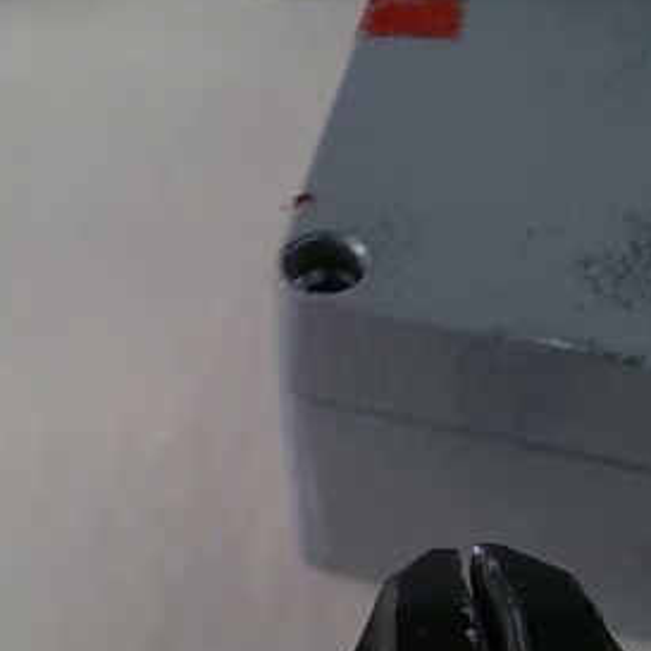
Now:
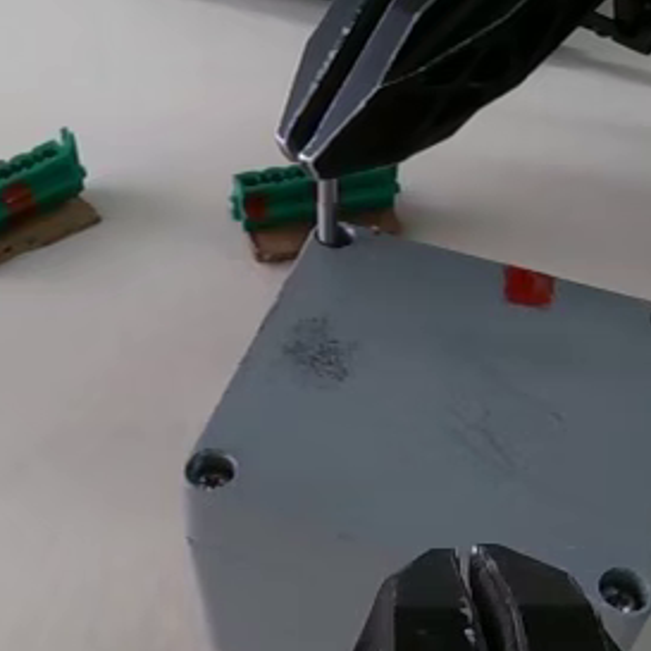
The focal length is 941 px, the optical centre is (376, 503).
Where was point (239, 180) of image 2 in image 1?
out of view
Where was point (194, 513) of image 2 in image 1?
moved
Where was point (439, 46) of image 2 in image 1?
out of view
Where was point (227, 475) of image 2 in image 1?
moved
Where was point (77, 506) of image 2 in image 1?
[36, 275]
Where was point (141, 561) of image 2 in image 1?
[122, 343]
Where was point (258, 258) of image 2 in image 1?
out of view
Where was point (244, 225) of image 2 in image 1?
out of view
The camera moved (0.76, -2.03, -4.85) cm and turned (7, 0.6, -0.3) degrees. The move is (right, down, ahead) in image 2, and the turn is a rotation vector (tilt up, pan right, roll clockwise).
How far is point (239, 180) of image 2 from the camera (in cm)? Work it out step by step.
Match in image 1: out of view, so can't triangulate
Depth ≈ 25.7 cm
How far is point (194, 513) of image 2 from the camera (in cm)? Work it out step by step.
Match in image 1: it moved, so can't triangulate
Depth ≈ 15.4 cm
